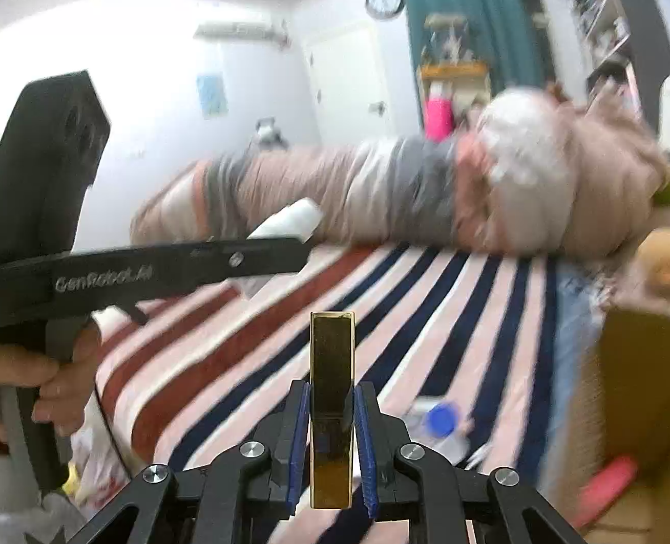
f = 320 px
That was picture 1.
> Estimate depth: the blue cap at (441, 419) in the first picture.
Approx. 9.9 in.
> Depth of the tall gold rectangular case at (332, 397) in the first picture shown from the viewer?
Approx. 4.7 in.
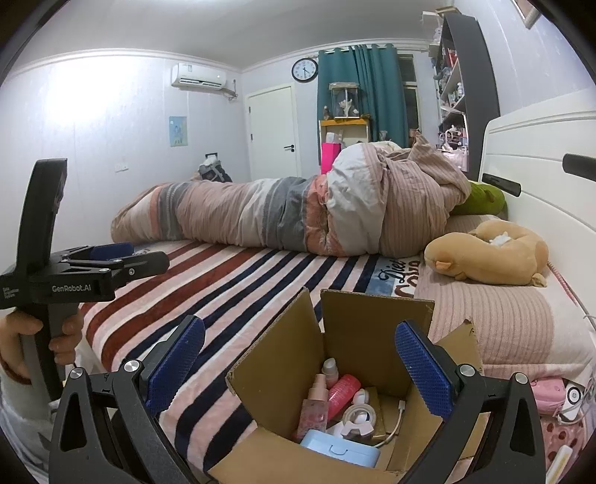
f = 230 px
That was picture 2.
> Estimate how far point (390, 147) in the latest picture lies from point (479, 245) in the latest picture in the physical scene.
Approx. 73.9 in.
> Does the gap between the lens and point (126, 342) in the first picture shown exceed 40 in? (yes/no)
No.
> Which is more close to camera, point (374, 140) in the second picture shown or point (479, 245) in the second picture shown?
Point (479, 245) in the second picture shown.
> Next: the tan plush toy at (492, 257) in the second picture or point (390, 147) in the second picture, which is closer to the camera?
The tan plush toy at (492, 257) in the second picture.
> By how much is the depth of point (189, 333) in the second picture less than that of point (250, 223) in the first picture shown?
30.9 in.
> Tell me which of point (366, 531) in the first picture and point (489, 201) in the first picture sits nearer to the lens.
Point (366, 531) in the first picture.
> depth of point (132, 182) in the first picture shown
Approx. 75.8 in.
